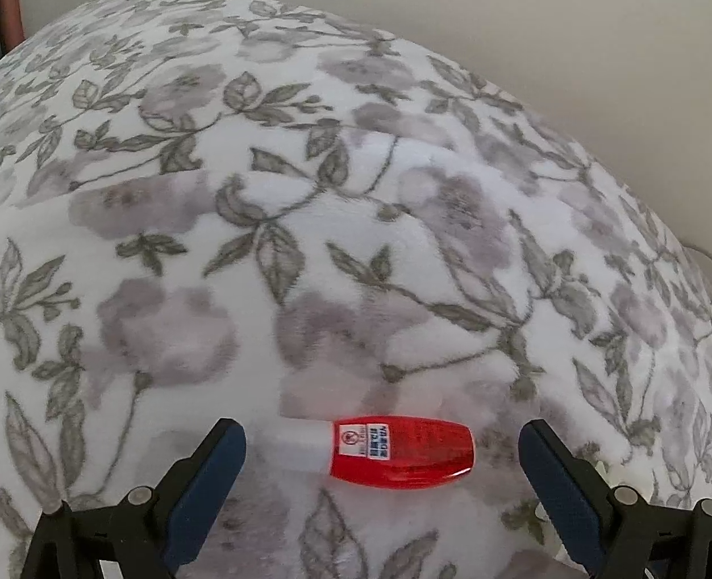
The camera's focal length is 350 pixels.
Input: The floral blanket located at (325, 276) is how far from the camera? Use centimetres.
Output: The depth is 14.9 centimetres.
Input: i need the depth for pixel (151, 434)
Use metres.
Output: I'd estimate 0.110 metres.
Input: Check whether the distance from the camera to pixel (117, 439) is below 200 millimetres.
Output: Yes
